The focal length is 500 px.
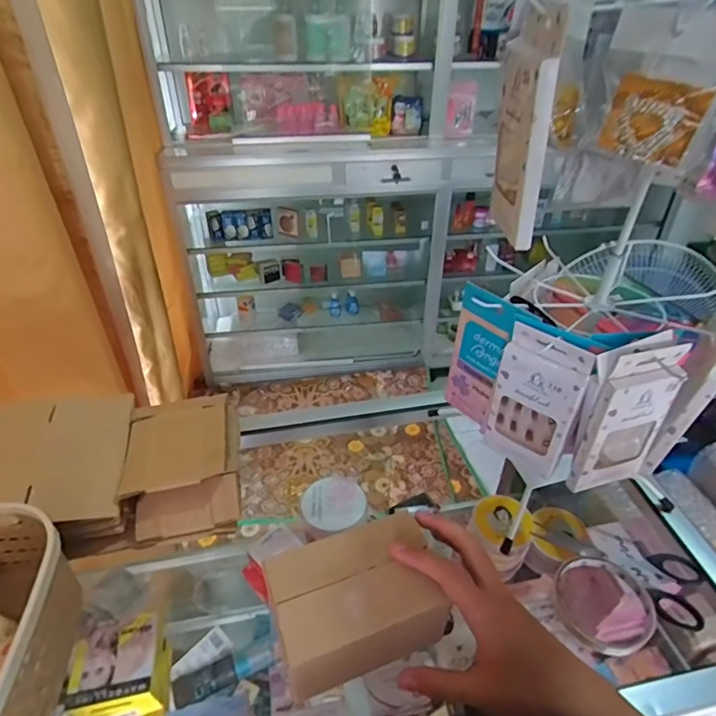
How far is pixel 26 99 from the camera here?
0.73 metres

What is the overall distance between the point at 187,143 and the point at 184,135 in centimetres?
7.0

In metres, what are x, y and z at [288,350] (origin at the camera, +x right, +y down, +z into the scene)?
(-0.286, -0.030, 2.040)

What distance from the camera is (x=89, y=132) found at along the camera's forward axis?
3.336 ft

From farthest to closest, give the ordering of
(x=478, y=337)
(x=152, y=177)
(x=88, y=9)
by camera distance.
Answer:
(x=152, y=177), (x=88, y=9), (x=478, y=337)

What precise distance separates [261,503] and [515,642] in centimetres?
143.8

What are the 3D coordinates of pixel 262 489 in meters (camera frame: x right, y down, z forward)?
(-0.327, 0.449, 1.702)

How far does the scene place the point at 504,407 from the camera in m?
0.45

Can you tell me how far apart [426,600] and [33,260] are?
2.278ft

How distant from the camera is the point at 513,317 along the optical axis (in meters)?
0.42

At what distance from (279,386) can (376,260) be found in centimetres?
63.4

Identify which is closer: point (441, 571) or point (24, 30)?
point (441, 571)

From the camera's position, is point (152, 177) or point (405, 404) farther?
point (152, 177)

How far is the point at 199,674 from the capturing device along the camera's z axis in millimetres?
772

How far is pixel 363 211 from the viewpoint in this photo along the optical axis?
181.8cm

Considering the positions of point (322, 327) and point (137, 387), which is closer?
point (137, 387)

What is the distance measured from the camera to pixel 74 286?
0.78m

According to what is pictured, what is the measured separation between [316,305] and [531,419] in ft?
5.34

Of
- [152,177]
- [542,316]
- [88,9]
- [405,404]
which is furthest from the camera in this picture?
[152,177]

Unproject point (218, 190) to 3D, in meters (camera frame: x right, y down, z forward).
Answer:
(-0.529, -0.636, 1.886)

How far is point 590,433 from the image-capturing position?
1.326ft

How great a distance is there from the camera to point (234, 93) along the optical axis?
6.379ft

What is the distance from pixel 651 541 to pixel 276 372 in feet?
5.39
